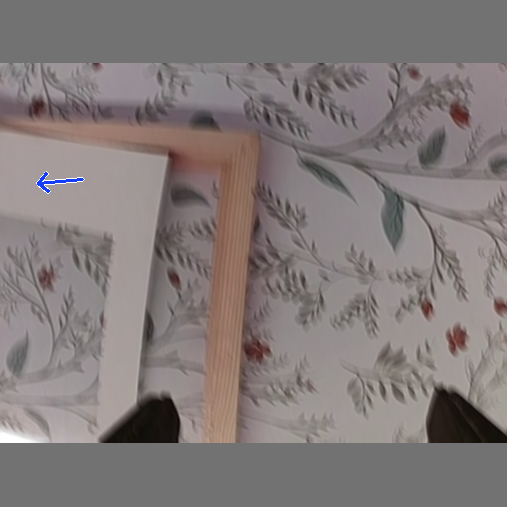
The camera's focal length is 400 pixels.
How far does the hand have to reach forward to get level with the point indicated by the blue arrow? About 5.6 inches.
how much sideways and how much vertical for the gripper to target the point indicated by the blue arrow Left 6.4 inches, up 0.5 inches.
